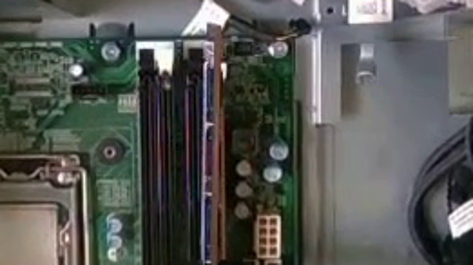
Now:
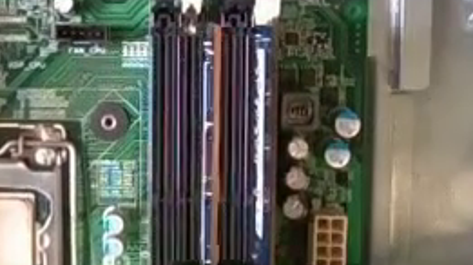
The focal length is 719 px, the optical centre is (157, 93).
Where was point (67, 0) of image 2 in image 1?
[78, 67]
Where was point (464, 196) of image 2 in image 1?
[370, 199]
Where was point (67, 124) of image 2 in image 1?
[80, 154]
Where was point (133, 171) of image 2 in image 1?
[128, 187]
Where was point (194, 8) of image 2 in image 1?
[167, 71]
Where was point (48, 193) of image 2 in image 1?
[67, 204]
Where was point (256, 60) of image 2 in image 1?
[211, 108]
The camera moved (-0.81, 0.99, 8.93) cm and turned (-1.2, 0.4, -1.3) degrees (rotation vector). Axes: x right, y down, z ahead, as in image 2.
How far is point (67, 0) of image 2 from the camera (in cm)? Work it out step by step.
Match in image 1: (78, 67)
Lens distortion: small
With the camera's turn undone = (78, 67) rotated by (1.2, -0.4, 1.3) degrees = (74, 50)
Shift in y = 50 − 0 = 50 px
Pixels from centre = 50 − 93 = -43 px
Depth = (focal length × move down − pixels from centre × move ahead) ÷ shift = (719 × 0.99 − (-43) × 8.93) ÷ 50 = (711.81 − (-383.99)) ÷ 50 = 1095.8 ÷ 50 = 21.9 cm
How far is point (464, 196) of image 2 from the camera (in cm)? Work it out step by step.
Match in image 1: (370, 199)
Lens distortion: small
With the camera's turn undone = (370, 199) rotated by (1.2, -0.4, 1.3) degrees = (362, 188)
Shift in x = 362 − 464 = -102 px
Pixels from centre = 362 − 157 = 205 px
Depth = (focal length × move right − pixels from centre × move ahead) ÷ shift = (719 × (-0.81) − 205 × 8.93) ÷ (-102) = (-582.39 − 1830.65) ÷ (-102) = -2413.04 ÷ (-102) = 23.7 cm
